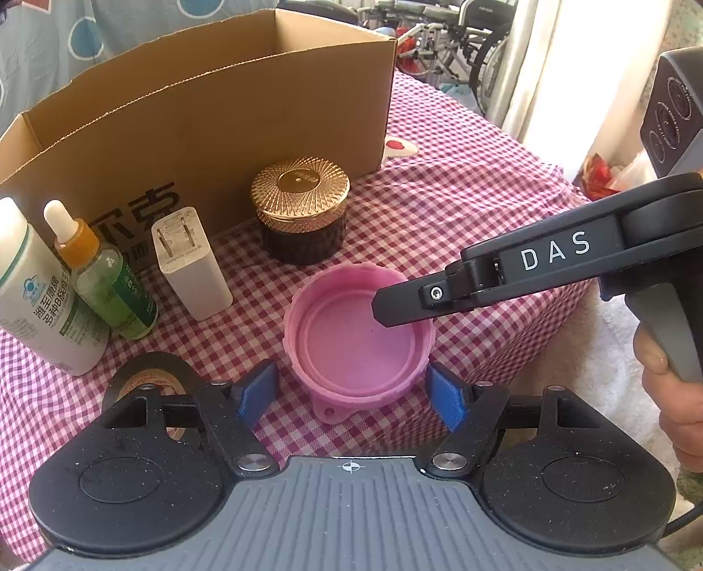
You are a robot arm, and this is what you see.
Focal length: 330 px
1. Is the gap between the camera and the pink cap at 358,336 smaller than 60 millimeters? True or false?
False
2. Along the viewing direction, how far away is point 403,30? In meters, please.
Around 1.214 meters
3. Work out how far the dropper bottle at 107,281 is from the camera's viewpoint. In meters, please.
Around 0.127 meters
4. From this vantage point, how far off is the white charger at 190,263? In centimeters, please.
Around 14.0 centimeters
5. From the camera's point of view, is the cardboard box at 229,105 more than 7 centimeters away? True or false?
True
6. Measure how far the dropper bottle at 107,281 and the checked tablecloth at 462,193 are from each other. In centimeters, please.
Around 24.8 centimeters
